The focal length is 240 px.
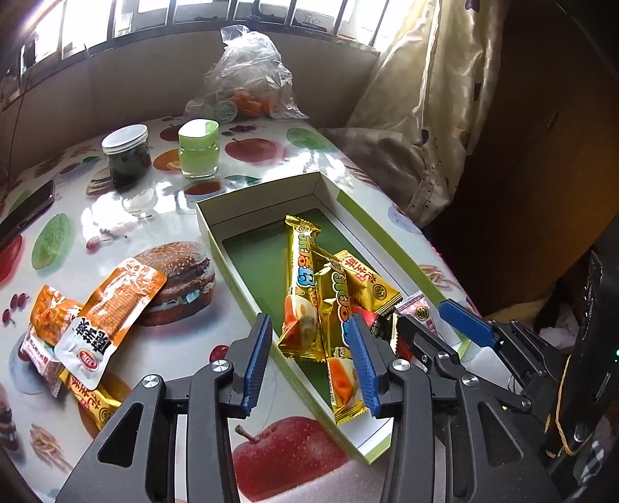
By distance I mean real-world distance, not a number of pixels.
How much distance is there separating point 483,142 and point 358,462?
0.800 meters

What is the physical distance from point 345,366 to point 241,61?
471 mm

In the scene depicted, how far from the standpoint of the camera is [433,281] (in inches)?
9.68

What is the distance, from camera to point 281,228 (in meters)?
0.245

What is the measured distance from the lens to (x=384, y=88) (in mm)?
536

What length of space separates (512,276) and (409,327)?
2.648 feet

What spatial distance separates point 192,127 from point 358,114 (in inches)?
21.11

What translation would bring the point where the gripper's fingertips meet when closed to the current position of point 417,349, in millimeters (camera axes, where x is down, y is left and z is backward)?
(22, -70, -1)

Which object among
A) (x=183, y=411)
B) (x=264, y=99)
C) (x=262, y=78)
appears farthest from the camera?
(x=264, y=99)

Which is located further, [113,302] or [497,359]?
[497,359]

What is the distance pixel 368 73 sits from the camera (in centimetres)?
54.3

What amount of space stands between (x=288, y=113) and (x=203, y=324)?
392 millimetres

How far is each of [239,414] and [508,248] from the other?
903 mm

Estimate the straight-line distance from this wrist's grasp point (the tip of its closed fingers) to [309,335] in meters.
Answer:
0.039

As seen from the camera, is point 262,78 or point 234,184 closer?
point 234,184

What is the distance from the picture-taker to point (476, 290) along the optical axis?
0.750 meters

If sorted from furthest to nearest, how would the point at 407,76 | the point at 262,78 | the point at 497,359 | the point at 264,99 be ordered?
the point at 407,76 → the point at 264,99 → the point at 262,78 → the point at 497,359

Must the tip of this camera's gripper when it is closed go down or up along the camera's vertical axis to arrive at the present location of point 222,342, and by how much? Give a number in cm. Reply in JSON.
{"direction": "down", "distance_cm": 2.8}

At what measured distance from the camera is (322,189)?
274 mm

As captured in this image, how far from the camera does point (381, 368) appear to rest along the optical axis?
0.255 ft

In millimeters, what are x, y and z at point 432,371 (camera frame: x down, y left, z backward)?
(62, -70, -109)

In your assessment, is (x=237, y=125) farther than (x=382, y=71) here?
No

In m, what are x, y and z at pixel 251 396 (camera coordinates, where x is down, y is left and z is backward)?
(0.047, 0.019, -0.071)

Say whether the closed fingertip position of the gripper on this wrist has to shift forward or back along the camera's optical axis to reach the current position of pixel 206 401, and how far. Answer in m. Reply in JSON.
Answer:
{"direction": "back", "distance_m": 0.072}

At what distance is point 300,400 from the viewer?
15.3 cm

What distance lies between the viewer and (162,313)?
0.542 feet

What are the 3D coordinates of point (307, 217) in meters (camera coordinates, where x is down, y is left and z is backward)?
(-0.047, 0.000, -0.263)
